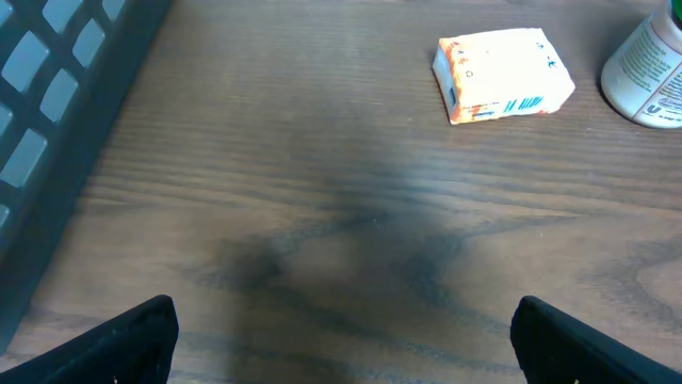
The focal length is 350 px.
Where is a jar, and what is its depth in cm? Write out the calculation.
Location: (649, 75)
Edges: (640, 22), (640, 125)
Span in the image = 125 - 22 = 103 px
Physical span ≈ 6.1 cm
Depth = focal length * physical span / span in the image = 350 * 6.1 / 103 = 20.7 cm
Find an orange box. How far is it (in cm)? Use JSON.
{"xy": [501, 75], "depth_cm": 20.8}
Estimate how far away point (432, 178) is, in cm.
21.1
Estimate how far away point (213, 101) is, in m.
0.235
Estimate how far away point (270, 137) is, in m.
0.223
